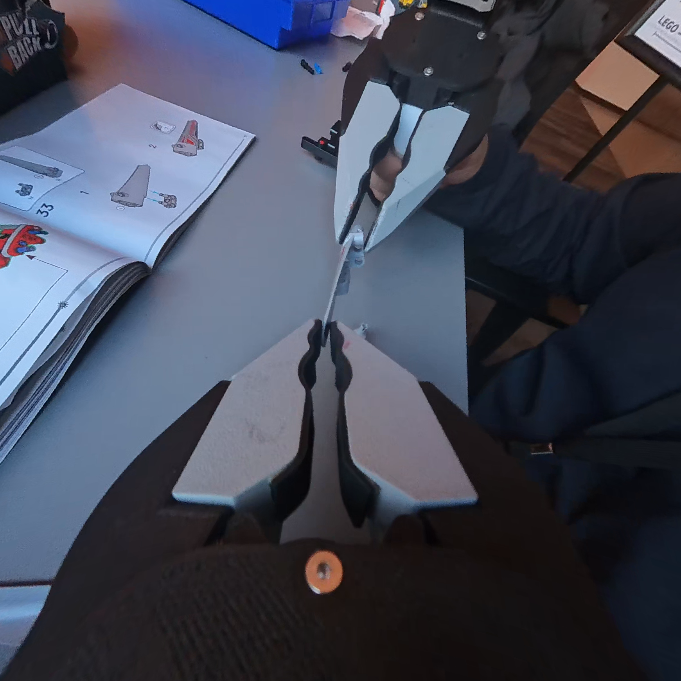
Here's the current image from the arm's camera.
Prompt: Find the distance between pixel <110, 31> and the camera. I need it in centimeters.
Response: 33.6 cm

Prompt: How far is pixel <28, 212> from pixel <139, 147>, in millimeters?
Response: 106 mm

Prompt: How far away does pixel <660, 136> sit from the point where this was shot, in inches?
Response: 165.7 in

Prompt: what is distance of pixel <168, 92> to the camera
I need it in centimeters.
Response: 30.7 cm

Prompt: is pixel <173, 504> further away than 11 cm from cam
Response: Nope

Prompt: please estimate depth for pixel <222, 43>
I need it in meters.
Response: 0.401 m

